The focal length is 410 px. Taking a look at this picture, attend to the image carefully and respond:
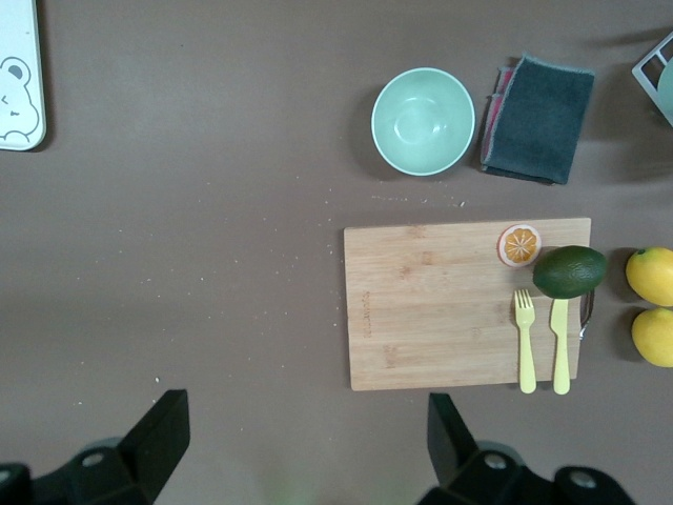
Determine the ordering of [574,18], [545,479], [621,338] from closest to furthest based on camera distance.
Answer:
[545,479] < [574,18] < [621,338]

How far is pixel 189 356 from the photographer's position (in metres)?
0.588

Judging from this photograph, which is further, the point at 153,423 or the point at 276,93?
the point at 276,93

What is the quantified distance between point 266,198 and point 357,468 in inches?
17.17

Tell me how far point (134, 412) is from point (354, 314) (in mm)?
370

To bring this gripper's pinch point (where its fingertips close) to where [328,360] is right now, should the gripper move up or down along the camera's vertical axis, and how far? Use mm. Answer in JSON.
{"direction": "down", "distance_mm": 94}

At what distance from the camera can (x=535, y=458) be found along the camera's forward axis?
625mm

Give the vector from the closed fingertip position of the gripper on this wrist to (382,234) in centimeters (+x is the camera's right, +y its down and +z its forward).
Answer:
(6.7, -8.6, 37.2)

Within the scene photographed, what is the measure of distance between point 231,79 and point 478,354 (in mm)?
493

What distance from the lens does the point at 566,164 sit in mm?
508

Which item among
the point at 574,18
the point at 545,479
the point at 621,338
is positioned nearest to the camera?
the point at 545,479

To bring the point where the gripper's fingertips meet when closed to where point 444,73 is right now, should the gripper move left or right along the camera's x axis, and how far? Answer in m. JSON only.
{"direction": "right", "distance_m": 0.130}

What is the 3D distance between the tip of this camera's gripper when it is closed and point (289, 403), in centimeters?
47.4

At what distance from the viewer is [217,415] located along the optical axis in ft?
2.000

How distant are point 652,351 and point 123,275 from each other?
0.731 metres

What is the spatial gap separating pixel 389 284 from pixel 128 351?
0.388 m

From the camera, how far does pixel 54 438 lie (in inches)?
24.35

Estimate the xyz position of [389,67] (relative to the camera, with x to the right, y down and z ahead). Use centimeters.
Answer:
(6.3, -23.1, 50.3)

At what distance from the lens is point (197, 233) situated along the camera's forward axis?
21.58 inches

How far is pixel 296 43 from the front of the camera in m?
0.497

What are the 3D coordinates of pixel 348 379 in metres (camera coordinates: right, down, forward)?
(0.014, 0.183, 0.596)

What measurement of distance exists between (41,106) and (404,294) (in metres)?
0.522

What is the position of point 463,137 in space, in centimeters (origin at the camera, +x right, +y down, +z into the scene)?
(14.7, -13.8, 47.9)

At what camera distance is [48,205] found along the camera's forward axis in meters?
0.540

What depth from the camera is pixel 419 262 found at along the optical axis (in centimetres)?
54.3

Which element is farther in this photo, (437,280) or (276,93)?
(437,280)

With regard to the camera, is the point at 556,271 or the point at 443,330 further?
the point at 443,330
